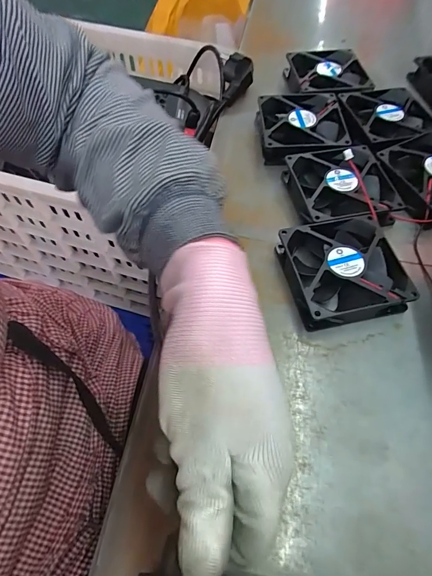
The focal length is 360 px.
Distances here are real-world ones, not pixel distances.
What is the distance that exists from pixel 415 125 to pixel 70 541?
21.02 inches

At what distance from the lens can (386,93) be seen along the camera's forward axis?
0.437 m

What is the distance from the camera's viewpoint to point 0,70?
20.0 cm

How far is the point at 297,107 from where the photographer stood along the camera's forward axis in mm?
423

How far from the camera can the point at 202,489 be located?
0.150 m

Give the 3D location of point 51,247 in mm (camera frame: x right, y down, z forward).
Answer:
(-298, -73, 656)

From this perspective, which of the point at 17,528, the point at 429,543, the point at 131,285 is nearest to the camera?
the point at 429,543

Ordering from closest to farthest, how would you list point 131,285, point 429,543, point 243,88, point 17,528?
point 429,543
point 17,528
point 243,88
point 131,285

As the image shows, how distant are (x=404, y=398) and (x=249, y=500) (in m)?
0.176

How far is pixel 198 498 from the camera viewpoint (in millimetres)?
150

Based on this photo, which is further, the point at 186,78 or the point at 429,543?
the point at 186,78

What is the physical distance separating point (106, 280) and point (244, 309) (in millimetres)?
557

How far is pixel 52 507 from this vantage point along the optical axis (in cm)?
29.9

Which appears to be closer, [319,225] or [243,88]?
[319,225]

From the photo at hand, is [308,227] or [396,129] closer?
[308,227]

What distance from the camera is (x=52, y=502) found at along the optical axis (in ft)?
0.983

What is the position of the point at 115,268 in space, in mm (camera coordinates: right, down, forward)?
(-176, -34, 636)

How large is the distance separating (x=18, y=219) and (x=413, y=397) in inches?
24.52

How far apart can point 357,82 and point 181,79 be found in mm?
409

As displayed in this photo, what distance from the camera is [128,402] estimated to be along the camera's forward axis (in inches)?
14.95

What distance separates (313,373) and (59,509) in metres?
0.240

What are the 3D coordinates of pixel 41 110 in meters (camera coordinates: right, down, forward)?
(-0.106, -0.108, 0.220)

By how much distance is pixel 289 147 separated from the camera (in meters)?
0.384
